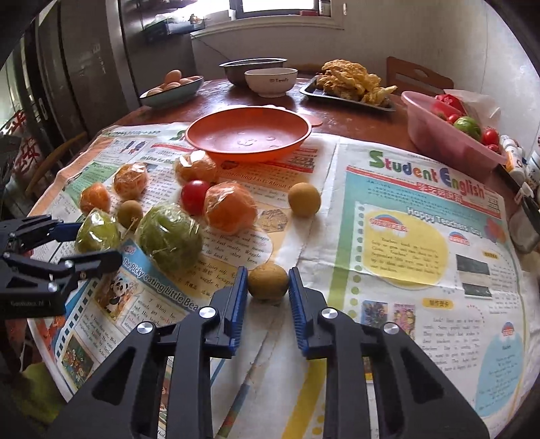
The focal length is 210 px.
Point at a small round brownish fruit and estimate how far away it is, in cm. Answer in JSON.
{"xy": [304, 197], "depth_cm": 15.2}
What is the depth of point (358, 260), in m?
0.14
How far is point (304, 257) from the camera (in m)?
0.14
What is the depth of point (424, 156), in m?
0.20
